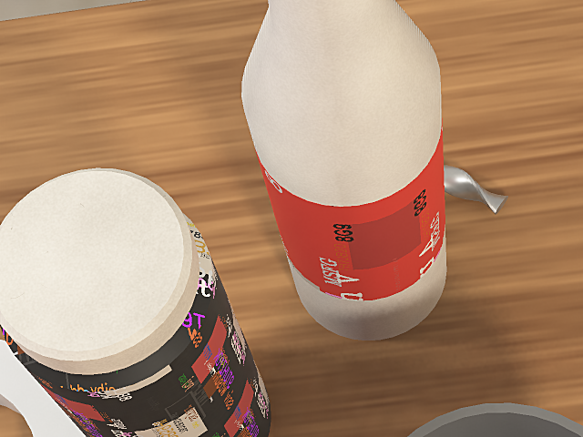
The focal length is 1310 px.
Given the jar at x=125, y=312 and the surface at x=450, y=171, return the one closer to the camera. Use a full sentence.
Looking at the jar at x=125, y=312 and the surface at x=450, y=171, what sits nearer the lens is the jar at x=125, y=312.

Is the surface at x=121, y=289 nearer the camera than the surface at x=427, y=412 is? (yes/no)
yes

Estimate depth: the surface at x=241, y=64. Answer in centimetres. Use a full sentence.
The surface at x=241, y=64 appears at a camera distance of 56.6 cm.

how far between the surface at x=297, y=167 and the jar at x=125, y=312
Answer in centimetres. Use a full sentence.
The surface at x=297, y=167 and the jar at x=125, y=312 sit about 7.0 cm from each other.

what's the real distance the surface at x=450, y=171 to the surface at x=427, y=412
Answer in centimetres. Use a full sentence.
Measured point to point, the surface at x=450, y=171 and the surface at x=427, y=412 are 9.8 cm apart.

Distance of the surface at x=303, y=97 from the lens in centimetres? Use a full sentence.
In camera coordinates, the surface at x=303, y=97 has a depth of 36.4 cm.

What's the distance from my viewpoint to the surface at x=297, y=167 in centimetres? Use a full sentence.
The surface at x=297, y=167 sits 38.5 cm from the camera.

